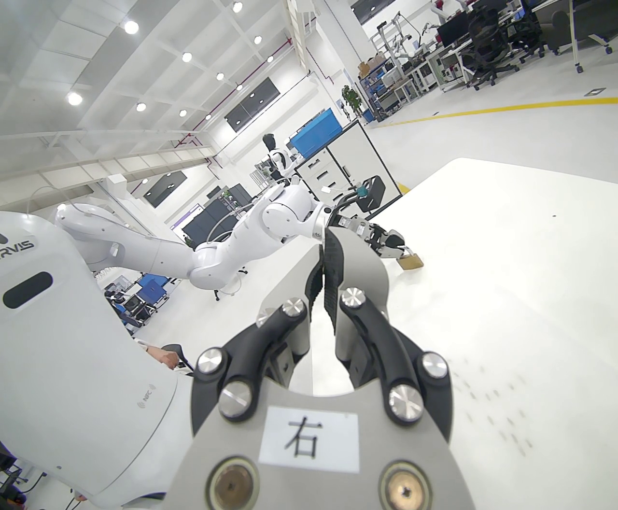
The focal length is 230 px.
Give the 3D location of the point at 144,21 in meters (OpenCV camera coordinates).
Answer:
(-2.320, -2.995, 2.753)

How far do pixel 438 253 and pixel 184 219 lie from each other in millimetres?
7005

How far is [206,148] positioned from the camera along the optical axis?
634.5 centimetres

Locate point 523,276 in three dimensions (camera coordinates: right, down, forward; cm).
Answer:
(29.3, 4.4, 32.1)

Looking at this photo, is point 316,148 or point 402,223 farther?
point 316,148

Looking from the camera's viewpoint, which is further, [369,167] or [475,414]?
[369,167]

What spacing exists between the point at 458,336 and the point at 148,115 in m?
6.62

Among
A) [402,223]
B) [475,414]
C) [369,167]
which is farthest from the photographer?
[369,167]

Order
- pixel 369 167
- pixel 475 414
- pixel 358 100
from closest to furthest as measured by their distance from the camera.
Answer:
pixel 475 414
pixel 369 167
pixel 358 100

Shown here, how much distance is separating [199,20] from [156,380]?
17.537ft

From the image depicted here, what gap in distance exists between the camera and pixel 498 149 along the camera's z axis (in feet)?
6.54

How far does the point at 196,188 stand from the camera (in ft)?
20.27

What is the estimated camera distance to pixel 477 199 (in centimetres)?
50.2

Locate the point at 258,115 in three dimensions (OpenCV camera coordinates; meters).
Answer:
(-1.533, -3.473, 6.112)

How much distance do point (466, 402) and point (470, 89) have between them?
5.24 meters

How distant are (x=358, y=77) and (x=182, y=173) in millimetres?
5049

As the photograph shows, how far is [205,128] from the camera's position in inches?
244.24

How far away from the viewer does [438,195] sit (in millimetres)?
614

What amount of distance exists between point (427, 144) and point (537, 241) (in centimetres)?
342.8

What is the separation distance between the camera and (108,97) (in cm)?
358.7

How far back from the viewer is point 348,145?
90.83 inches

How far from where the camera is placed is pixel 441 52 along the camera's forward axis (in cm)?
408.1
